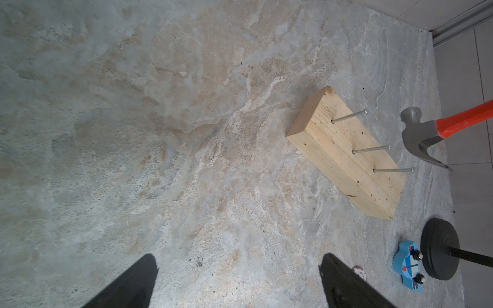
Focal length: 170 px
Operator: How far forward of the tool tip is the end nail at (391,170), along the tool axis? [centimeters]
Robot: 16.6cm.
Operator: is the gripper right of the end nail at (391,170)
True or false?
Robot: False
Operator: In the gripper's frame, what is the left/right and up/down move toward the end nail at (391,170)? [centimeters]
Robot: 23.3cm right; 4.2cm down.
